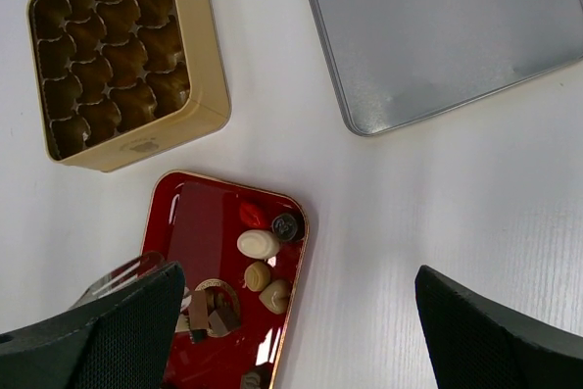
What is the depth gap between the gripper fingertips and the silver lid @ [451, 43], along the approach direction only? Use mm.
It's 213 mm.
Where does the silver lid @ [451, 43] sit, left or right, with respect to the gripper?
The answer is right.
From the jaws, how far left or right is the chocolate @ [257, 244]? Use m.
I'd say 0.040 m to the left.
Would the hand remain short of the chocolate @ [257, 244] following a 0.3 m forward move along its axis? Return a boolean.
false
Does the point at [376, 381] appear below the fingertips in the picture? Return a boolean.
True.
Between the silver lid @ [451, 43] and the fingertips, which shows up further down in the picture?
In the picture, the fingertips appear further down.
